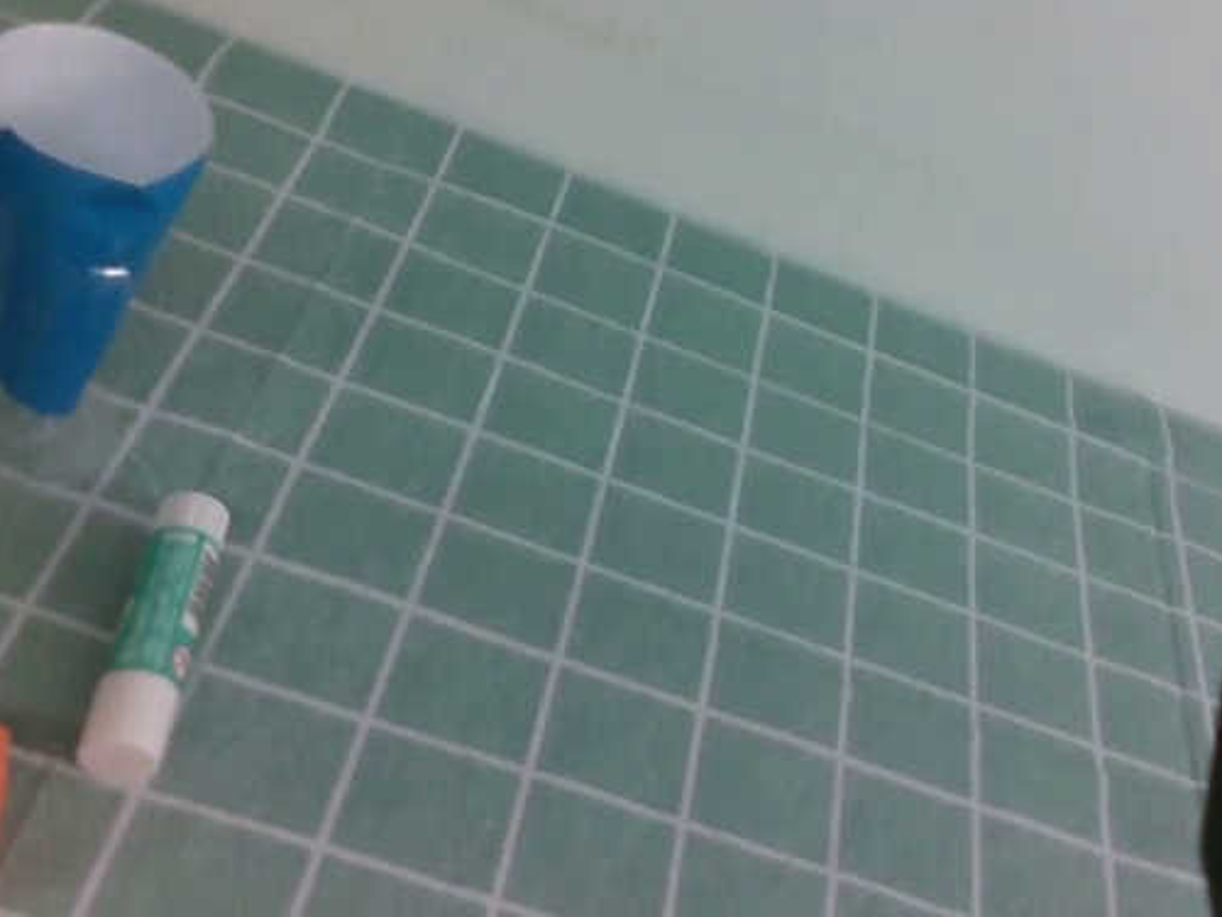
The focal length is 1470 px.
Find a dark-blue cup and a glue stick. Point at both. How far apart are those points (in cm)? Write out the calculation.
Dark-blue cup: at (69, 221), depth ~ 36.1 cm
Glue stick: at (157, 637), depth ~ 39.7 cm
Gap across the image ~ 10.8 cm
Depth gap = 39.7 - 36.1 = 3.6 cm
Straight-line distance = sqrt(gap across the image**2 + depth gap**2) = sqrt(10.8**2 + 3.6**2) = 11.4 cm
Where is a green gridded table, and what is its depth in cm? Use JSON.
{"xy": [695, 553], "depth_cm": 52.0}
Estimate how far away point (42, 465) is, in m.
0.443
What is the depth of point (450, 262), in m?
0.577
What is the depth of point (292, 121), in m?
0.601
